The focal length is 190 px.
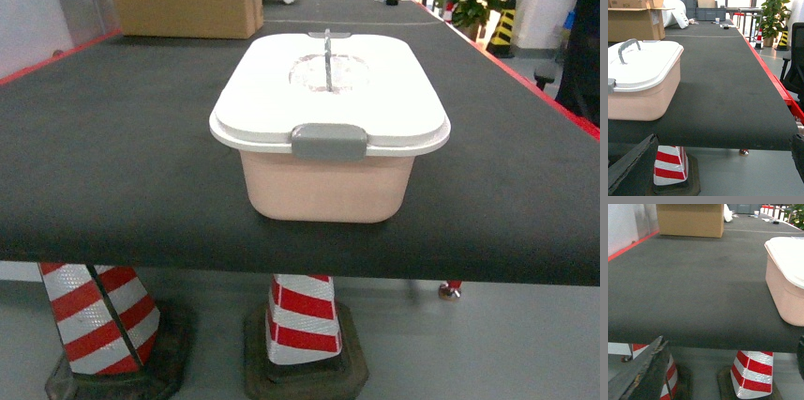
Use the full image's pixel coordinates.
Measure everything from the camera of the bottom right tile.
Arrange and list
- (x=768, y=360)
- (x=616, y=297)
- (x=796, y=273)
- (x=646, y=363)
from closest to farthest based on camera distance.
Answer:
(x=646, y=363)
(x=796, y=273)
(x=616, y=297)
(x=768, y=360)

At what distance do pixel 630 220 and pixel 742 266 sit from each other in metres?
0.780

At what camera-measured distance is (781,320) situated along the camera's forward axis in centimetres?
48.5

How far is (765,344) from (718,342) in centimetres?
11.9

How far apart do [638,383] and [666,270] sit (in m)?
0.747

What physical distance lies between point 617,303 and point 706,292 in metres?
0.273

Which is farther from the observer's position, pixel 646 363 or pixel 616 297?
pixel 616 297

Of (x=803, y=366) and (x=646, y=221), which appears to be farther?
(x=646, y=221)

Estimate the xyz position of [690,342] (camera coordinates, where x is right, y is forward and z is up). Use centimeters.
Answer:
(-4.1, 48.4, -10.7)

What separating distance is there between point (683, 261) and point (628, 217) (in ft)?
1.757

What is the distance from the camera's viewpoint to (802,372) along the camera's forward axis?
0.094m

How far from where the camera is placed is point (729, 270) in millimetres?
791

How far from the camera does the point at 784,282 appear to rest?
431mm

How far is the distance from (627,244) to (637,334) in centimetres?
81.7

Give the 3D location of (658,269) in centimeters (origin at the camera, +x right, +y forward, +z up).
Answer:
(-20.5, 79.7, 14.0)

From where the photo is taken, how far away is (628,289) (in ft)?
2.105

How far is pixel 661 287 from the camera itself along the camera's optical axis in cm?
65.1

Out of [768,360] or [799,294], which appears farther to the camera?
[768,360]

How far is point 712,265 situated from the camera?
840 mm

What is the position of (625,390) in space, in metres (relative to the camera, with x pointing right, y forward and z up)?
(-0.028, 0.063, -0.030)

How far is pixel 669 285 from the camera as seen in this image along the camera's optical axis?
2.184ft

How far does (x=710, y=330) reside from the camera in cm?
47.3

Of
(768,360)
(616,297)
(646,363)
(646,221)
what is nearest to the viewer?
(646,363)
